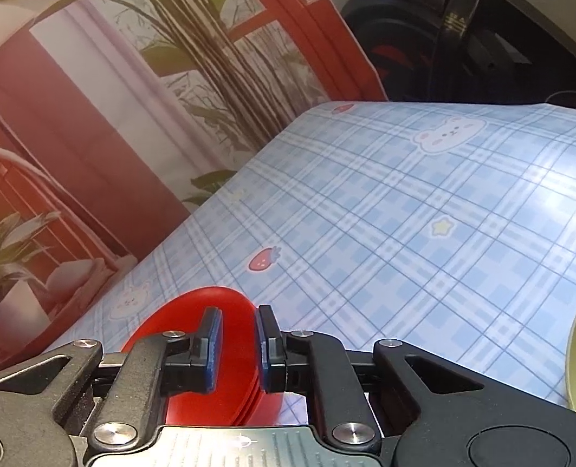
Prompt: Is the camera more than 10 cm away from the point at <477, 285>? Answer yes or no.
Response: yes

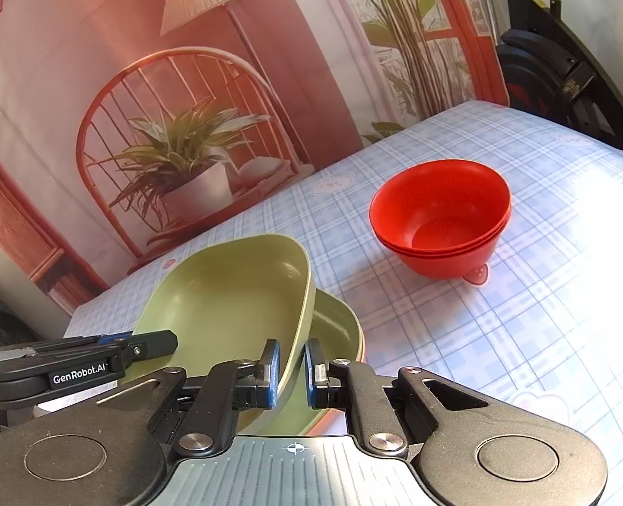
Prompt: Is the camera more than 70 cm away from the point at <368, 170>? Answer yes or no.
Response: no

